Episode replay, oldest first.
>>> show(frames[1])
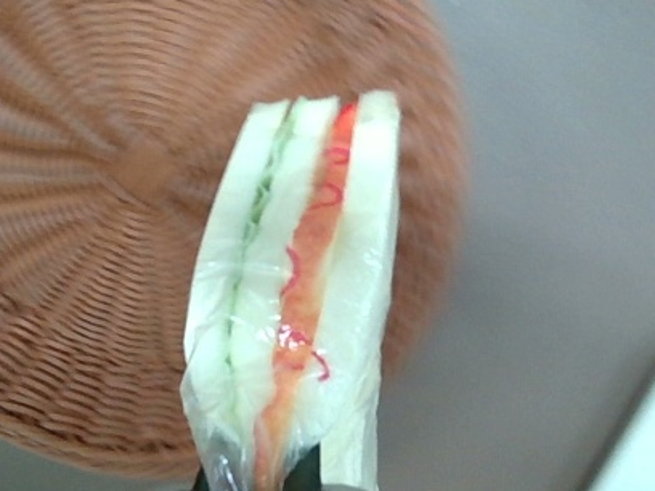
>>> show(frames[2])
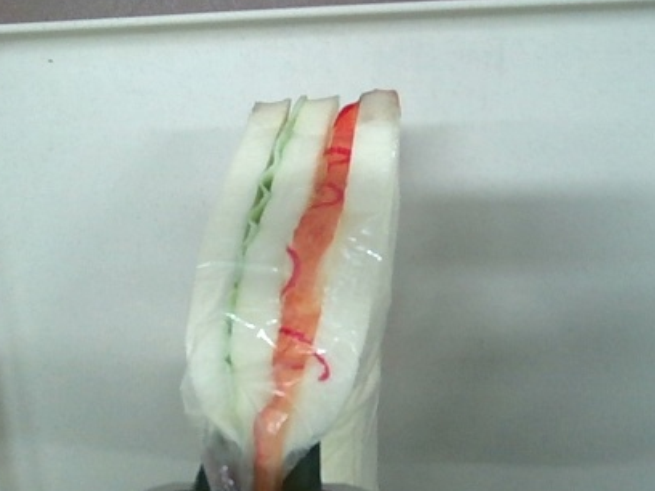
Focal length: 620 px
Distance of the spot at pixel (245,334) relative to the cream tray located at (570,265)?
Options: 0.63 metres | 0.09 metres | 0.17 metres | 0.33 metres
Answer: 0.17 metres
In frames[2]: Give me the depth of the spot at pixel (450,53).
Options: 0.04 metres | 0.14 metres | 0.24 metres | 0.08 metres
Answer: 0.24 metres
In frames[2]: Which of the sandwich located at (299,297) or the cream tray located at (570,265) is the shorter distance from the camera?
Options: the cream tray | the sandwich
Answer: the sandwich
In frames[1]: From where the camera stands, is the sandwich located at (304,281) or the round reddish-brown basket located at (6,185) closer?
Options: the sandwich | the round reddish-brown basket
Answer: the sandwich
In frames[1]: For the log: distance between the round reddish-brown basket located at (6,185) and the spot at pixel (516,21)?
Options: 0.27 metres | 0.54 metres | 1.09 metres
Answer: 0.27 metres
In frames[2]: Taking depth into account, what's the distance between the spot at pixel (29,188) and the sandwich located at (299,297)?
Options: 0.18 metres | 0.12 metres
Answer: 0.18 metres
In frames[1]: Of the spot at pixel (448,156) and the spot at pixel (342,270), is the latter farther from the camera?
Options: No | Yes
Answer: No
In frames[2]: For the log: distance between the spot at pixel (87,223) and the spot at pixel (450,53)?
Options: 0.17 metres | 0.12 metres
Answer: 0.17 metres
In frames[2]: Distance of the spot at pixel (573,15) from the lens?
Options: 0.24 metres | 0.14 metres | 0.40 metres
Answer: 0.24 metres
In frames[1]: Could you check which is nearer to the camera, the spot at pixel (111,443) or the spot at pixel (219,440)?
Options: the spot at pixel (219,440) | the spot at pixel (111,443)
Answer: the spot at pixel (219,440)
